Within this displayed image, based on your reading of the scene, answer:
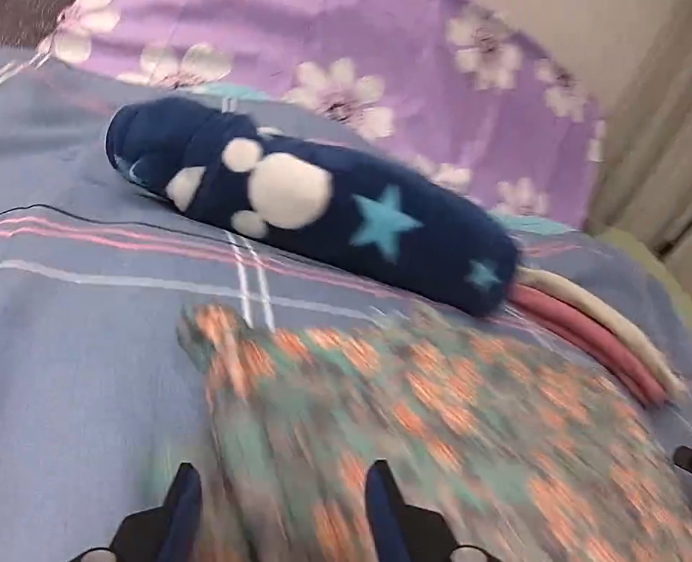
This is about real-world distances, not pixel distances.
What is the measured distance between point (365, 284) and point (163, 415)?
204 mm

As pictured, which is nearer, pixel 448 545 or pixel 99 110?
pixel 448 545

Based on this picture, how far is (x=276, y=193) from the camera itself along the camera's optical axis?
34.1 centimetres

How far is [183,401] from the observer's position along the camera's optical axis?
0.612ft

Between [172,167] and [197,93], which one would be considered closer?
[172,167]

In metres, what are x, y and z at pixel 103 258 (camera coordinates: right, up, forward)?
(-0.140, 0.017, 0.239)

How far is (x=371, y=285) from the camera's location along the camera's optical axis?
13.88 inches

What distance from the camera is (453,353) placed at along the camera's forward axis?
0.291 meters

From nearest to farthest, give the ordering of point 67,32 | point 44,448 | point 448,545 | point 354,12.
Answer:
point 448,545
point 44,448
point 67,32
point 354,12

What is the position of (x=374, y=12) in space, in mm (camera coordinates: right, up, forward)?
(83, 612, 897)

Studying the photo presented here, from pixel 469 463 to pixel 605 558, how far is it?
0.416 ft

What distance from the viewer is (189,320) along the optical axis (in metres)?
0.227

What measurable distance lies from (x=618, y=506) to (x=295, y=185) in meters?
0.348

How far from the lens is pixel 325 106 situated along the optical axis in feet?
2.933

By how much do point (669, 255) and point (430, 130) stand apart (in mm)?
945

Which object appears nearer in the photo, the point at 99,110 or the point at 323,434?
the point at 323,434

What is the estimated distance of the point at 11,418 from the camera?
0.140 metres

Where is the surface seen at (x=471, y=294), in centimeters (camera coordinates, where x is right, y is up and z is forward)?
(10.4, -0.9, 36.9)

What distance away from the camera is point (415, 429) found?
22.5 cm

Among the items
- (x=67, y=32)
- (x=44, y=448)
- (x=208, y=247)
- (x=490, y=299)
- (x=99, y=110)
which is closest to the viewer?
(x=44, y=448)

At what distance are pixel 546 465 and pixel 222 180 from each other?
1.017ft

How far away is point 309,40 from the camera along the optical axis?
2.800ft

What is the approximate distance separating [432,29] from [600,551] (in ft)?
3.529
